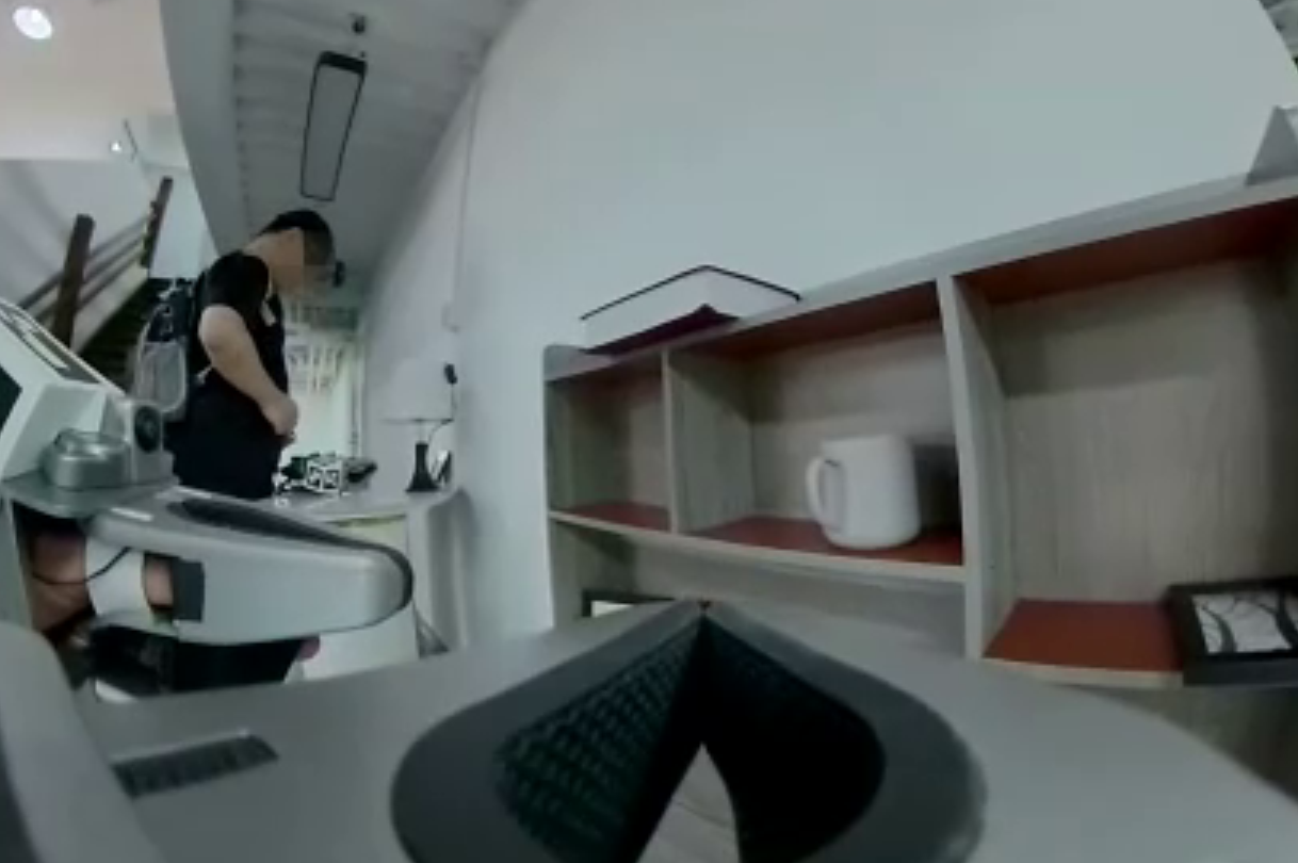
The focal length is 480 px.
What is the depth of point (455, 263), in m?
1.66
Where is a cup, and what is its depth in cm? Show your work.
Pixel: (861, 497)
Endpoints: (810, 498), (915, 487)
Size in pixels = √((915 − 810)² + (498 − 487)²) = 106 px
Actual size ≈ 8.7 cm
Distance from the camera = focal length × actual size ÷ size in pixels = 480 × 8.7 ÷ 106 = 39.4 cm
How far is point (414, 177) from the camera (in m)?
2.63
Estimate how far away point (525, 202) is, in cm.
119.6
